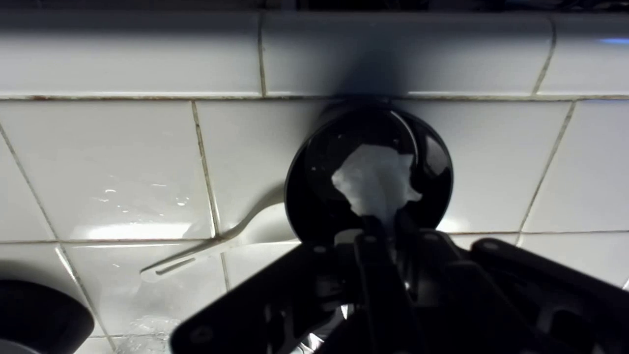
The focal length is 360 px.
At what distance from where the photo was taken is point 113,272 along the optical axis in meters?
0.276

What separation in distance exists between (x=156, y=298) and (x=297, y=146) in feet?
0.596

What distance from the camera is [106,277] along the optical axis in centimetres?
27.9

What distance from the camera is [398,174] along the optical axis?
163mm

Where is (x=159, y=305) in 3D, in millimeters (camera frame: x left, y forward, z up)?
(130, 299, -104)

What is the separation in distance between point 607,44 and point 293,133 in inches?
6.92

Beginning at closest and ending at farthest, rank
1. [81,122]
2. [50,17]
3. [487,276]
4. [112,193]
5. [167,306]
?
[487,276] → [50,17] → [81,122] → [112,193] → [167,306]

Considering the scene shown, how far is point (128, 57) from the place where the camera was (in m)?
0.188

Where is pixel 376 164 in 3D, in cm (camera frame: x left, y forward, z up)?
(-2.7, 16.5, 0.7)

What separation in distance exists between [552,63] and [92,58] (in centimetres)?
24.5

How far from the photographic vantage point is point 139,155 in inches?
8.72

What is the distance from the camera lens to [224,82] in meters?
0.198

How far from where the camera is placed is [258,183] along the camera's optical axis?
23.6cm

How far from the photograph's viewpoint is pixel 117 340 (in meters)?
0.324

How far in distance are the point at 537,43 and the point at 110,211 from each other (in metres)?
0.278

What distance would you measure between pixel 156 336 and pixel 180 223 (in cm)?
13.8

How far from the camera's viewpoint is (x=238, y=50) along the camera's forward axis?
18.9 cm

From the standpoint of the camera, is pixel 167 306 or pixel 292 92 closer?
pixel 292 92

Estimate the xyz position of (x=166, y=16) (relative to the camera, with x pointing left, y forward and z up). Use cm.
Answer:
(7.8, 18.5, 8.4)

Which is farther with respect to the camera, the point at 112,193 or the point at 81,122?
the point at 112,193

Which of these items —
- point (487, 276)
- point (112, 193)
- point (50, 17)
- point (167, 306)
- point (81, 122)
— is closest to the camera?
point (487, 276)

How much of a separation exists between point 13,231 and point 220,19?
209 mm

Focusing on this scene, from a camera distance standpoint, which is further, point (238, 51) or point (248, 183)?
point (248, 183)
